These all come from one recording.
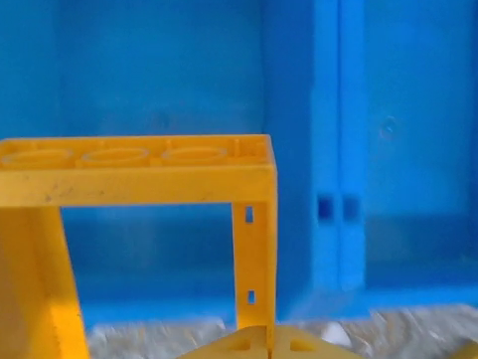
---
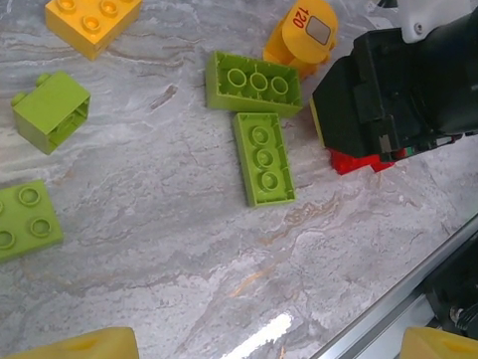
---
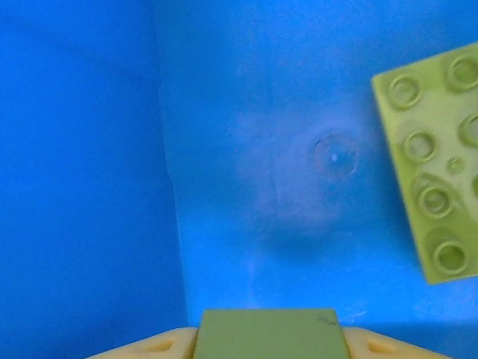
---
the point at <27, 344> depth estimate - 85 millimeters
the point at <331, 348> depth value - 73 millimeters
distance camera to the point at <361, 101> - 132 millimeters
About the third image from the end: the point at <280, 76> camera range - 205 millimeters
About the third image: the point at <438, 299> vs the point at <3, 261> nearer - The point at <3, 261>
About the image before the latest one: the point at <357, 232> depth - 293 millimeters
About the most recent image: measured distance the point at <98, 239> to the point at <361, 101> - 94 millimeters
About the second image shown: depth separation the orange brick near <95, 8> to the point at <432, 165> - 112 millimeters
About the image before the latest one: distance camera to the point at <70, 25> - 229 millimeters
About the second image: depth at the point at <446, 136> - 209 millimeters
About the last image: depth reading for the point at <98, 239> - 111 millimeters
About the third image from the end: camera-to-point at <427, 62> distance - 268 millimeters
